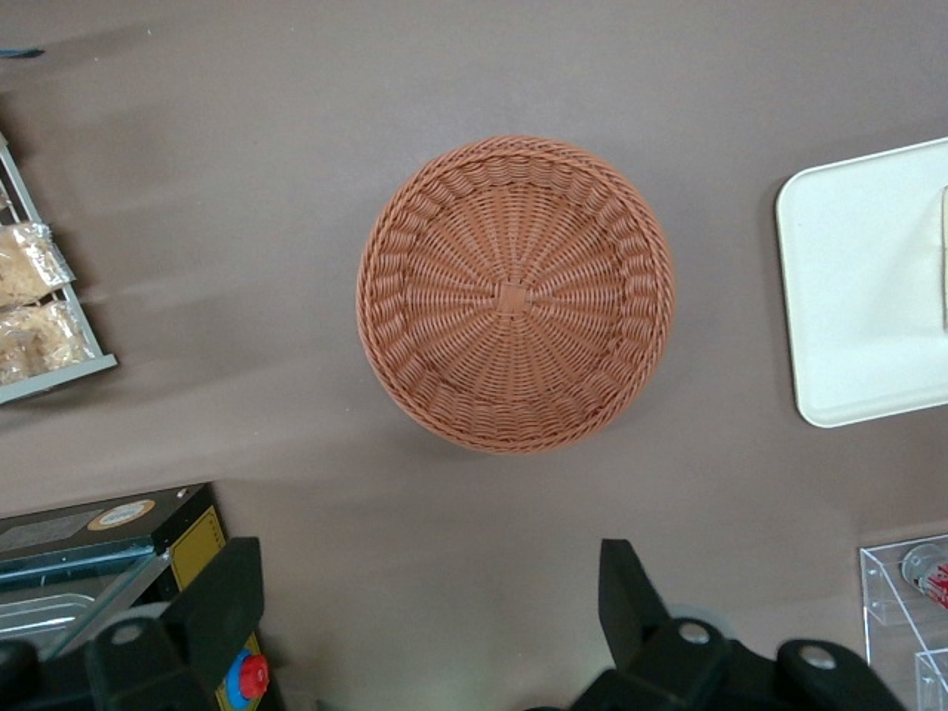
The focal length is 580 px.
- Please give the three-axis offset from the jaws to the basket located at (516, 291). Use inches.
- Right by 2.1in, up by 2.2in, forward by 16.7in.
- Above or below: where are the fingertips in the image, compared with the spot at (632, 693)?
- Above.
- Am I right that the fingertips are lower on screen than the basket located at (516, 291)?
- Yes.
